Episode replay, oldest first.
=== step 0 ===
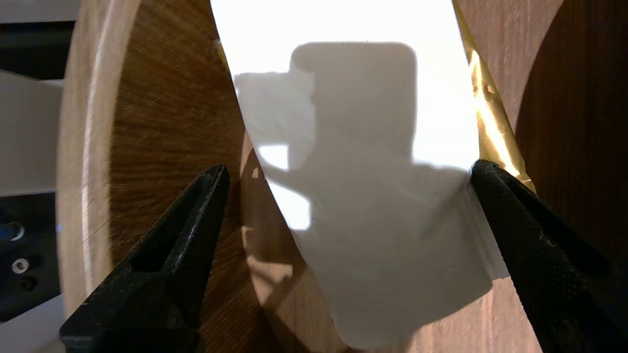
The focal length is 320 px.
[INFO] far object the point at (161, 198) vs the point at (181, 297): point at (161, 198)
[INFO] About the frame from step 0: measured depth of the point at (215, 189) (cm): 9
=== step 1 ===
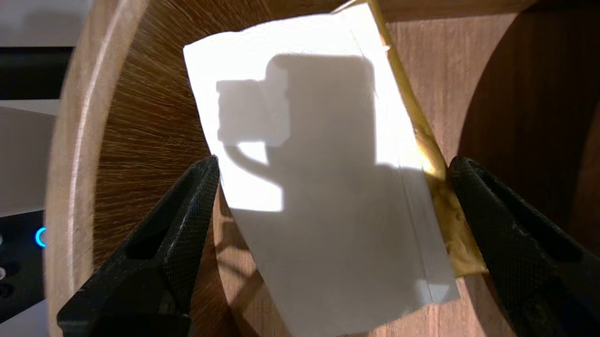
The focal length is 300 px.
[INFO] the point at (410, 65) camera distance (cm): 18
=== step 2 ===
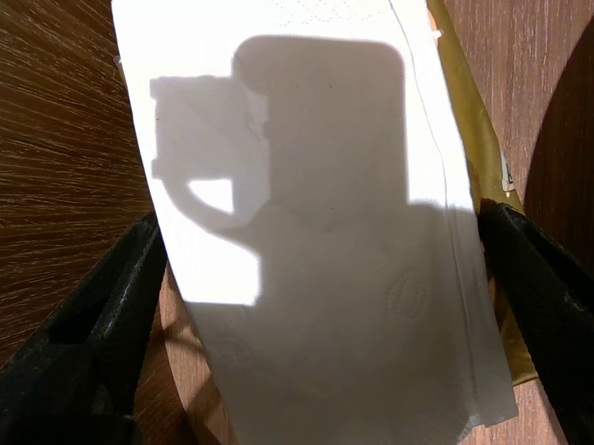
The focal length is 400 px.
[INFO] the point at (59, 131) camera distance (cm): 11
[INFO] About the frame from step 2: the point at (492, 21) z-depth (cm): 15
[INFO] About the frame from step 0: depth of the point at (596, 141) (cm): 16
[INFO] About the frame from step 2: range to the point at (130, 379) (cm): 8
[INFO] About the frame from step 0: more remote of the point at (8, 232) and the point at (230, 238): point at (8, 232)
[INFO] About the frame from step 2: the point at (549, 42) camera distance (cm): 15
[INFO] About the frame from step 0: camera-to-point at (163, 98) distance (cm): 12
